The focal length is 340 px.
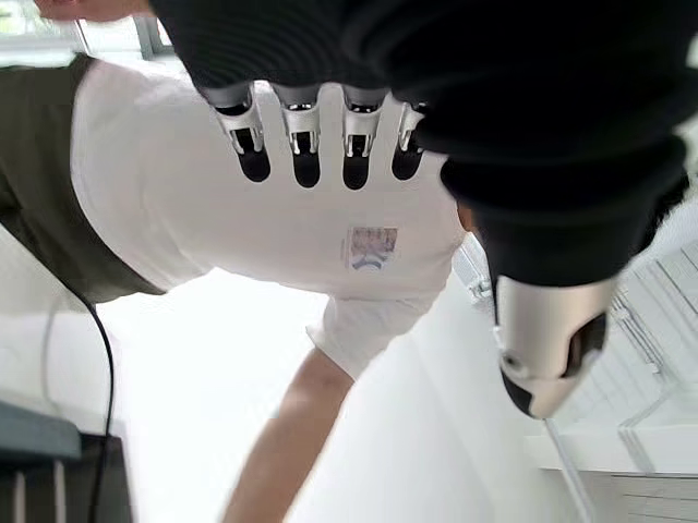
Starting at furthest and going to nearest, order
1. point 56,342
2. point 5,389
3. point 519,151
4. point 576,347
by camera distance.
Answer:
1. point 56,342
2. point 5,389
3. point 576,347
4. point 519,151

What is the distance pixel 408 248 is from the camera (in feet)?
1.464

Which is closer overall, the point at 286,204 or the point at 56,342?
the point at 56,342

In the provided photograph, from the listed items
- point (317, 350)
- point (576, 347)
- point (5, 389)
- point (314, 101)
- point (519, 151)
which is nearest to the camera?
point (519, 151)

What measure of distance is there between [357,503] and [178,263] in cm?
121.5

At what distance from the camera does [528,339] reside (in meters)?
0.072

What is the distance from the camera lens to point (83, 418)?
30.4cm

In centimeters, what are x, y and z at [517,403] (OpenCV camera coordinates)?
(4.8, 3.6, 10.1)

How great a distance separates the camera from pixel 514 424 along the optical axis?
64.58 inches

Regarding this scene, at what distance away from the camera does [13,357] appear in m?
0.228

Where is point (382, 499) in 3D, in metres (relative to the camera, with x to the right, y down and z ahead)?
(0.100, 0.850, 1.326)

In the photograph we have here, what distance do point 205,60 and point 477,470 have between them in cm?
174.9

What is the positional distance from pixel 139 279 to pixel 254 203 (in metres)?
0.225

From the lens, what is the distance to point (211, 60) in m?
0.069

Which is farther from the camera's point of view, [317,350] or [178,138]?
[317,350]

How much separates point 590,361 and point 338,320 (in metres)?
0.439

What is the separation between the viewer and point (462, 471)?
1.463 metres

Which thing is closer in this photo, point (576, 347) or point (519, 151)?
point (519, 151)

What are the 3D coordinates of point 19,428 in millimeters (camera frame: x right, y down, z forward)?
(-181, 79, 179)

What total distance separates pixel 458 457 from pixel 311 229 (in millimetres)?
1430

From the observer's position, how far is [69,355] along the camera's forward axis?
0.992 feet

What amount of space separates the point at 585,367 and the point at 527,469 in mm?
1838

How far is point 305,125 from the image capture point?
0.167 metres
